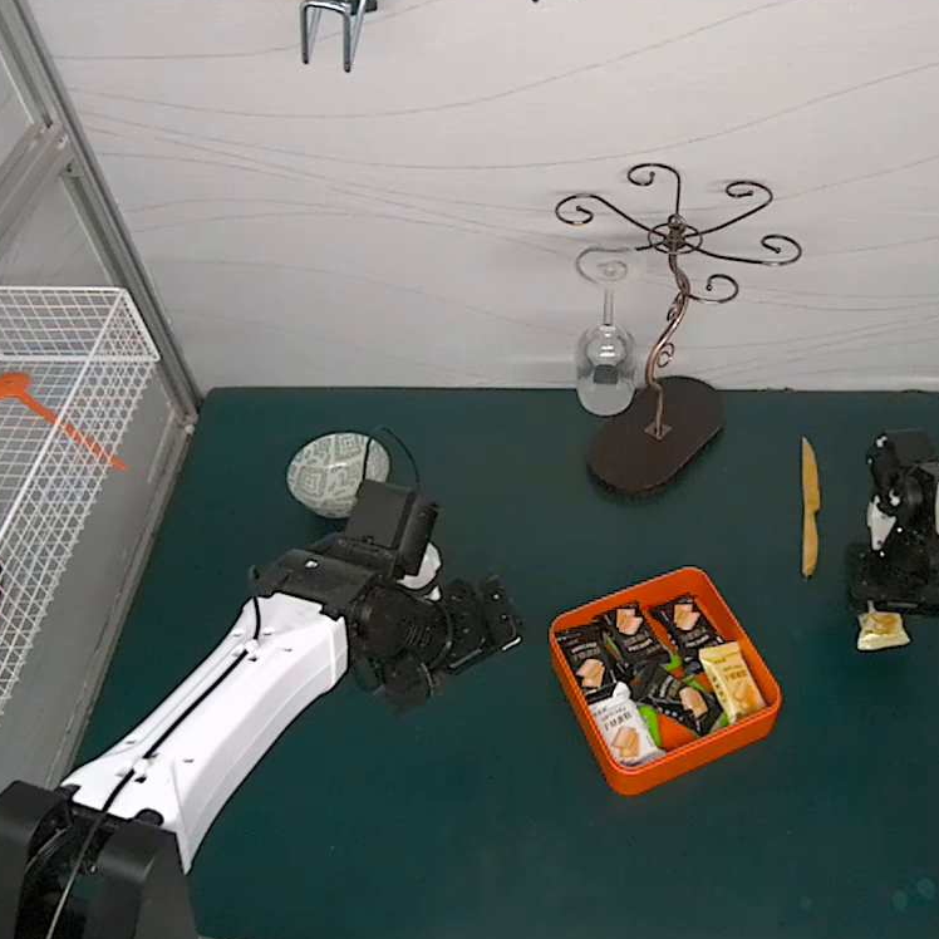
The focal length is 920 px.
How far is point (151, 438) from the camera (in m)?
1.219
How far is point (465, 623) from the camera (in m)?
0.759
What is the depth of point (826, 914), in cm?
82.6
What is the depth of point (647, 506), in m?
1.126
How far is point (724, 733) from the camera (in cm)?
89.3
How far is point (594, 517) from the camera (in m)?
1.147
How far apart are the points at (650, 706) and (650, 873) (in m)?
0.154
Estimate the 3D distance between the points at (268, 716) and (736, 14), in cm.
76.9
